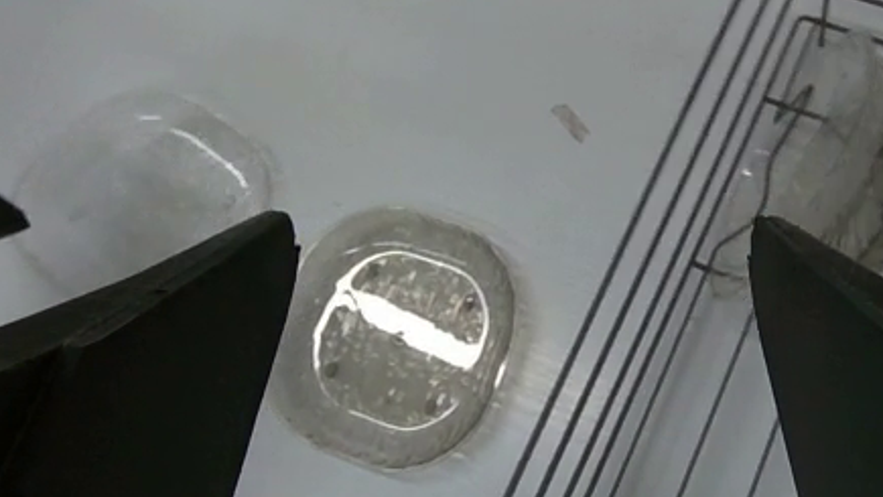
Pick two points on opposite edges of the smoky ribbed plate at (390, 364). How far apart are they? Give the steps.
True size ~ 14.5 cm
Edges: (364, 463), (428, 218)
Size in pixels = sqrt((428 - 364)**2 + (463 - 218)**2) = 253 px
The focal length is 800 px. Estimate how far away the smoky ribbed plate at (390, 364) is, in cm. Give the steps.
Depth = focal length * true size / size in pixels = 800 * 14.5 / 253 = 45.8 cm
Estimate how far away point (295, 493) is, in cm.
44.2
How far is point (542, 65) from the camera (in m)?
0.529
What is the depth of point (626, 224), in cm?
47.4
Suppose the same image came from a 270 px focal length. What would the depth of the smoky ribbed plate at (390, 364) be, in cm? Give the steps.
Depth = focal length * true size / size in pixels = 270 * 14.5 / 253 = 15.5 cm
